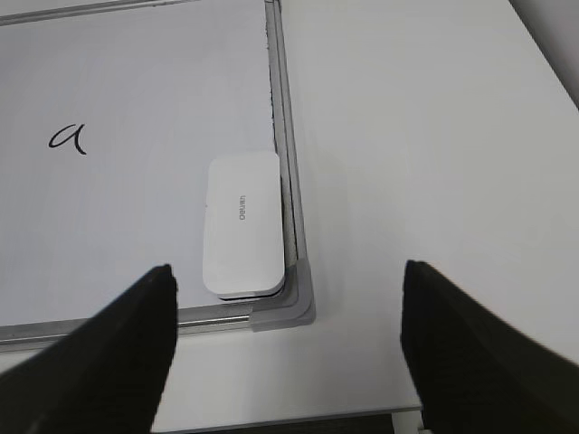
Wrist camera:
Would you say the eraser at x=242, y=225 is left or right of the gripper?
left
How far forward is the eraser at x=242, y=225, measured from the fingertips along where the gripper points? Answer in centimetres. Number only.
20.6
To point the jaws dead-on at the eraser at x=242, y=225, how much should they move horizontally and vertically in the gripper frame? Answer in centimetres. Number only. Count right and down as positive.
[-3.1, 8.7]
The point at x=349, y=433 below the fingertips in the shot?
yes
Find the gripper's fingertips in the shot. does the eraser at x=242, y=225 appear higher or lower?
higher
